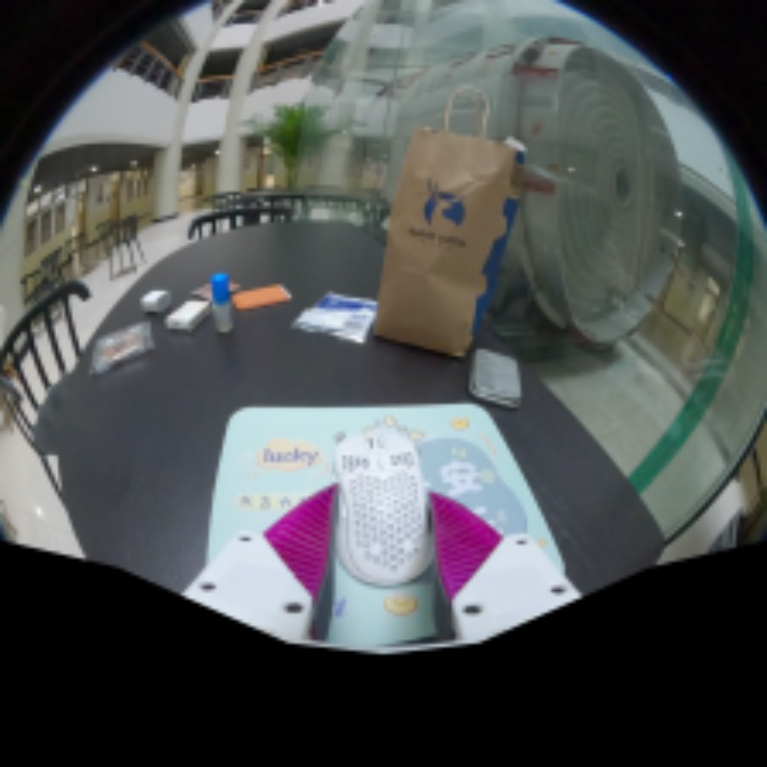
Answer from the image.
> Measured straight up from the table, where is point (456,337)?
About 3.3 centimetres
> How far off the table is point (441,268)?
About 11.9 centimetres
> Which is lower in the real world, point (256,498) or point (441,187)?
Point (256,498)
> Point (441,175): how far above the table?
About 22.9 centimetres
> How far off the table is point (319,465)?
About 0.0 centimetres
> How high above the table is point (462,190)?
About 21.6 centimetres
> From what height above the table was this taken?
About 20.6 centimetres
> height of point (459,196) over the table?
About 20.8 centimetres
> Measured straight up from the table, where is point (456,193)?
About 21.1 centimetres
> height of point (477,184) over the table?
About 22.7 centimetres
